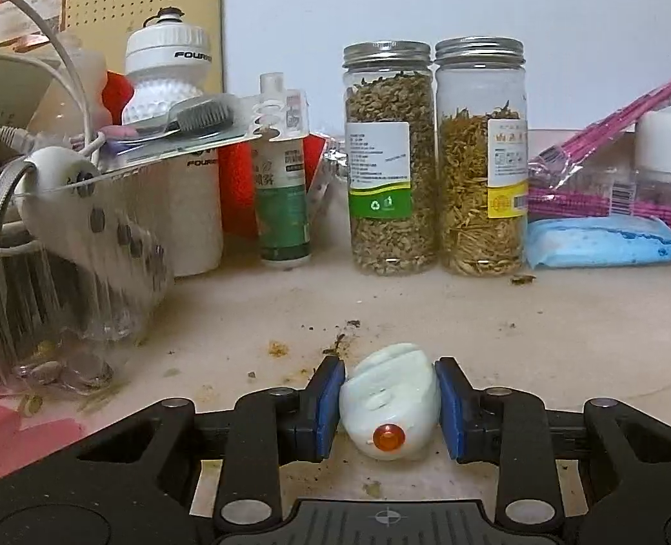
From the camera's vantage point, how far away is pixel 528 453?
7.5cm

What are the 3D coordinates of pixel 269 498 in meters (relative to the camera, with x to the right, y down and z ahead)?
(-0.011, 0.034, 0.067)

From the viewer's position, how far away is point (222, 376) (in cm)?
19.1

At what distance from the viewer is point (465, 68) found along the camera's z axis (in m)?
0.262

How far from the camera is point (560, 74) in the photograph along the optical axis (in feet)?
1.408

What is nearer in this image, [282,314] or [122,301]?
[122,301]

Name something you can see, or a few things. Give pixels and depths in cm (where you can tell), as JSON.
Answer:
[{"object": "orange button", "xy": [390, 437], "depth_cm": 12.1}, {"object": "green-labelled bottle", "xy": [282, 186], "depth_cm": 32.3}, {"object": "blue packet", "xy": [604, 242], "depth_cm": 27.9}, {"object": "cable-filled clear bin", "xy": [4, 238]}]

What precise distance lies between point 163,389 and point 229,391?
29 millimetres

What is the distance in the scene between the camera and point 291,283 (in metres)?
0.304

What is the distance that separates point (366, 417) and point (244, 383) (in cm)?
7.7

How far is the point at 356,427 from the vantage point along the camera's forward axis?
0.409 ft

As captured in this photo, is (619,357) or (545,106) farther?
(545,106)

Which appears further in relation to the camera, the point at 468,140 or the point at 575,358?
the point at 468,140

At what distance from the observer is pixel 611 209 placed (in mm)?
329

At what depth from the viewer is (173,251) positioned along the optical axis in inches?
12.32

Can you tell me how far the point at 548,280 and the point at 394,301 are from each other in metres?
0.096

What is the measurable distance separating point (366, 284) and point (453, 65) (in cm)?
14.4

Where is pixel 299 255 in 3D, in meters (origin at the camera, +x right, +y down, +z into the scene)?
(-0.026, -0.012, 0.338)
